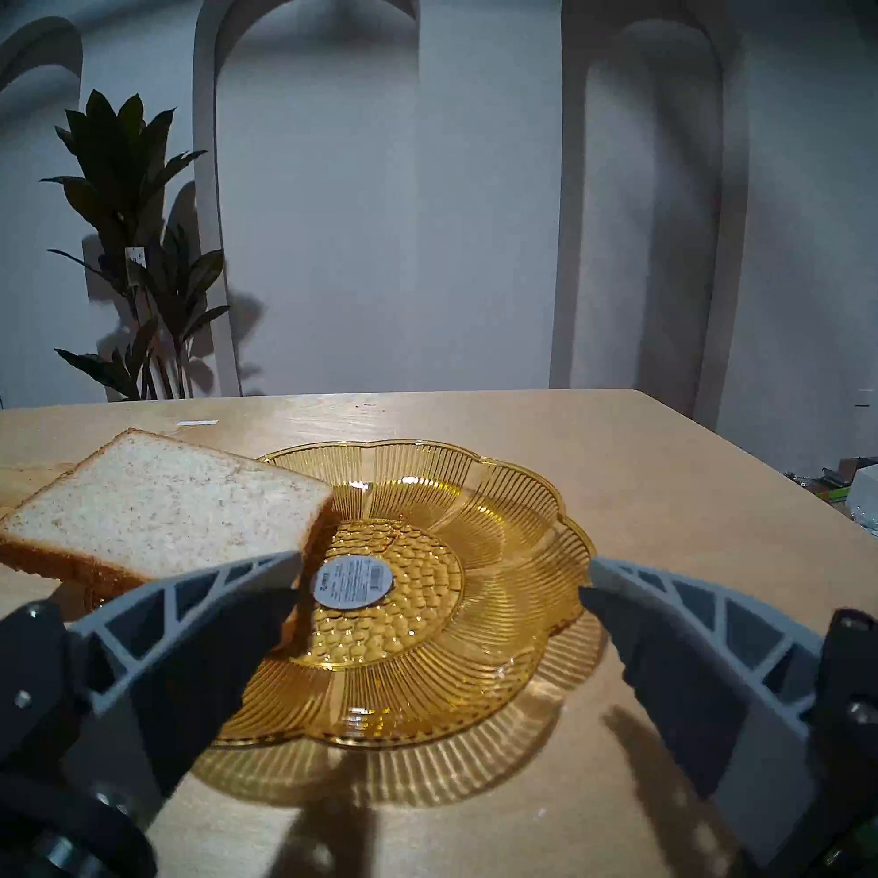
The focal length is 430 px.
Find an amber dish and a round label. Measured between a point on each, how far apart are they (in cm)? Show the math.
Amber dish: pixel (482, 550), depth ≈ 22.6 cm
Round label: pixel (348, 580), depth ≈ 20.7 cm
Offset across the image ≈ 6.8 cm
Depth offset = 22.6 - 20.7 = 1.9 cm
Distance = √(offset across the image² + depth offset²) = √(6.8² + 1.9²) = 7.1 cm
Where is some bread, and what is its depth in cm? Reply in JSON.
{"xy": [152, 507], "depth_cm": 18.9}
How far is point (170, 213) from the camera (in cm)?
138.5
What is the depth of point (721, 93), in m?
1.514
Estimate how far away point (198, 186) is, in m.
1.399
